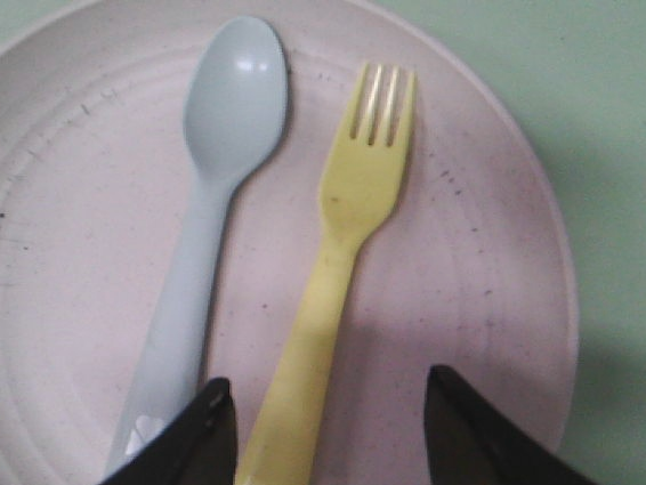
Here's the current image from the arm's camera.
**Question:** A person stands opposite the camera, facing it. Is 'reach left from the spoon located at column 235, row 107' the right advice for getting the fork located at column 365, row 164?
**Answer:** yes

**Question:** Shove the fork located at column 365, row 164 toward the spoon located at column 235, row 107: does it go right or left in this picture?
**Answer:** left

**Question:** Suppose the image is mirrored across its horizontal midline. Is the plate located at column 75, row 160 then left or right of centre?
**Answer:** left

